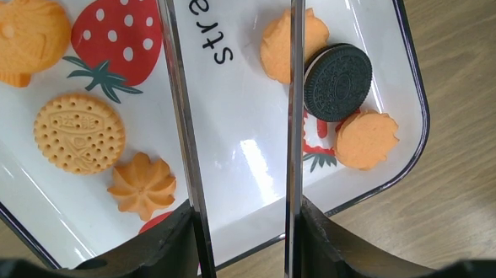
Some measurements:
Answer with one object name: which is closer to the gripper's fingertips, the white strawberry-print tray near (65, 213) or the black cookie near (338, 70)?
The black cookie
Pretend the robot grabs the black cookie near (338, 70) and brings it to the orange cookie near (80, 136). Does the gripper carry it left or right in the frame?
Left
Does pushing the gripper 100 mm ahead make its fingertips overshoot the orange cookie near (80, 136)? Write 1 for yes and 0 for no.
1
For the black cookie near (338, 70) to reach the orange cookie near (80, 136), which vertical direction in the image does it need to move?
Down
